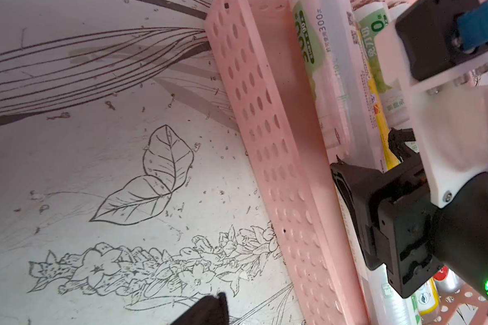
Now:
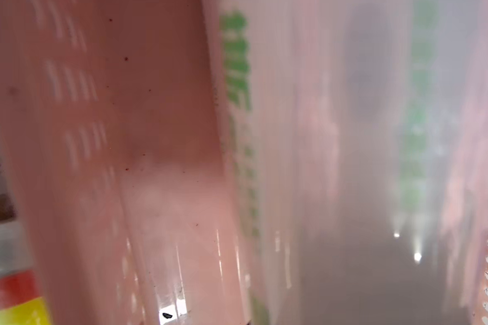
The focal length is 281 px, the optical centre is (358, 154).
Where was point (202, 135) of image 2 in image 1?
hidden
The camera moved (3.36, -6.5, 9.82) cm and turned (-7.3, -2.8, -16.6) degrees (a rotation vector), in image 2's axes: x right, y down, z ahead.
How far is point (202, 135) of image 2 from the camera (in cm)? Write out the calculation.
Same point in image 1: hidden, so can't triangulate
Estimated depth ≈ 13.3 cm
